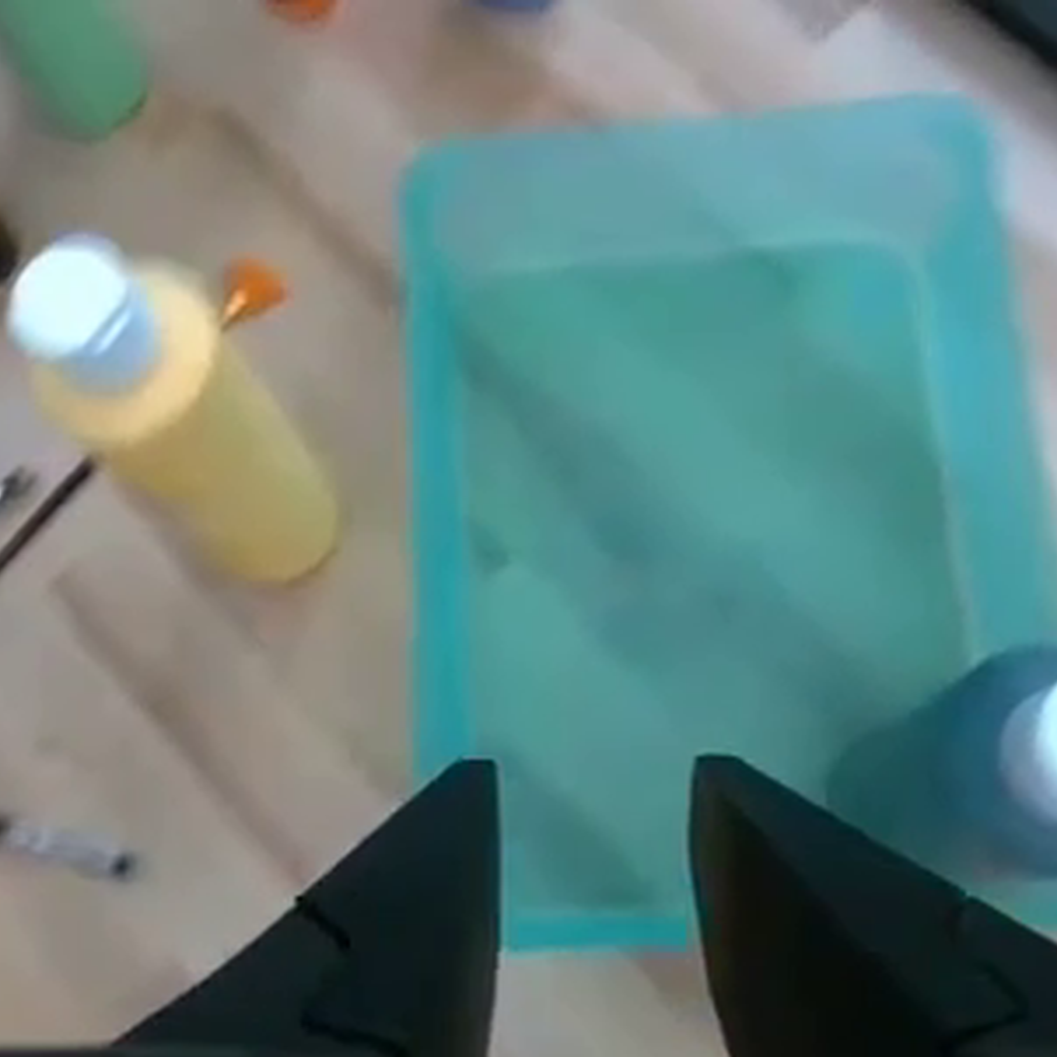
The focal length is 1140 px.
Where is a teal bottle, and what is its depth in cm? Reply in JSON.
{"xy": [1016, 771], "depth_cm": 22.3}
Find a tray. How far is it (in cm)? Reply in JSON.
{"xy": [712, 456], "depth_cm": 40.5}
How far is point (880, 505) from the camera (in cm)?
39.6
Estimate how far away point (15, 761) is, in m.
0.40
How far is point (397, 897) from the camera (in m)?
0.07
